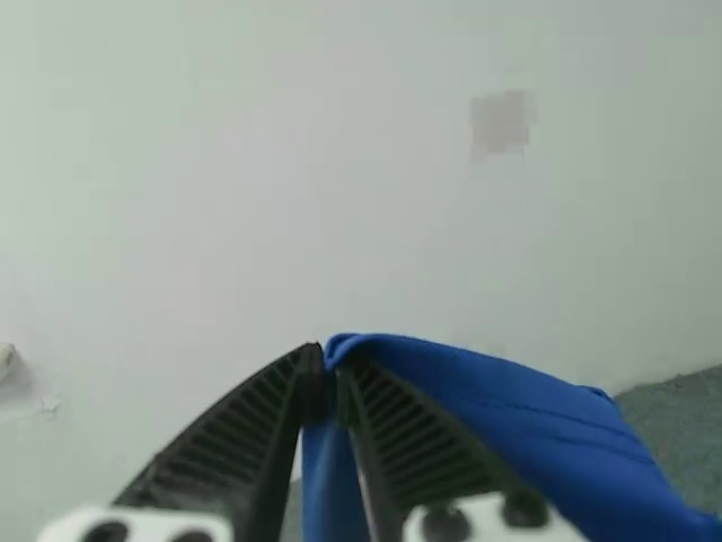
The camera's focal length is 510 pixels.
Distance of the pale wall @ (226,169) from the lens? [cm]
About 48.4 cm.
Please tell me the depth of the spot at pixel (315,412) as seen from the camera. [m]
About 0.122 m.
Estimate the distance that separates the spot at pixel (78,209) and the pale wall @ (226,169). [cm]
About 14.2 cm.
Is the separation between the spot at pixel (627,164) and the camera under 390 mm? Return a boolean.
False
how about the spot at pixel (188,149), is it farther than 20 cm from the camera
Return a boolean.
True
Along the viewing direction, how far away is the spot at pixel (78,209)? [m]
About 0.479 m.
